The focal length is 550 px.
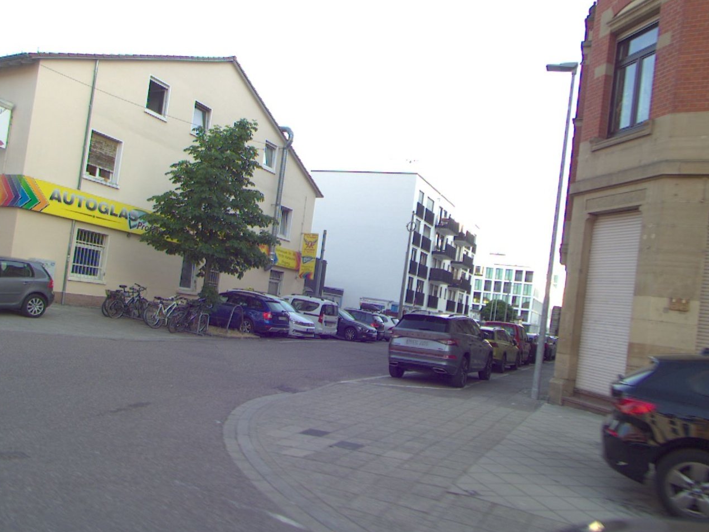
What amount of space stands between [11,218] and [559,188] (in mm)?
16598

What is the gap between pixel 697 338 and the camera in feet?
30.7

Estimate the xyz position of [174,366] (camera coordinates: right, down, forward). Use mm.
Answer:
(-3533, 1886, 10557)

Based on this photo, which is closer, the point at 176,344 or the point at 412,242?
the point at 176,344

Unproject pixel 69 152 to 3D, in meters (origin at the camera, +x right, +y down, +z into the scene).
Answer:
(-10.00, -3.82, 19.02)

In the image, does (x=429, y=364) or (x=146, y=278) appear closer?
(x=429, y=364)

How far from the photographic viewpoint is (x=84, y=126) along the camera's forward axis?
767 inches

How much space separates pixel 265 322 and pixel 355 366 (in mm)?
5653

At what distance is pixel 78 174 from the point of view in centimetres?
1940

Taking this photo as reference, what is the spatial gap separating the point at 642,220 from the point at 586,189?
1373mm

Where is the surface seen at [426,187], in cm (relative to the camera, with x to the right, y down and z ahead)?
(761, -794, 5887)

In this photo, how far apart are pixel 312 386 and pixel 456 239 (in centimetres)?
6068

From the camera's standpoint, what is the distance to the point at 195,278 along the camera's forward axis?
25.3 m

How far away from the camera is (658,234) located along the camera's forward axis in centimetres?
981

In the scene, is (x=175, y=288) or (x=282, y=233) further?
(x=282, y=233)

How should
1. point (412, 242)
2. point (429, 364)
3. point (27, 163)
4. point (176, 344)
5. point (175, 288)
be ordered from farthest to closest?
point (412, 242)
point (175, 288)
point (27, 163)
point (176, 344)
point (429, 364)

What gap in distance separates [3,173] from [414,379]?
49.6ft

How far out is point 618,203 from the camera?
1077cm

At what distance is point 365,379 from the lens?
1322 cm

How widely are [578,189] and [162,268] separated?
17365 millimetres

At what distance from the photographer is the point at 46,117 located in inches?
718

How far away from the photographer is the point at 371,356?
62.4ft

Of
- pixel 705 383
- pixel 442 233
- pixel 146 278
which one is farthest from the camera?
pixel 442 233
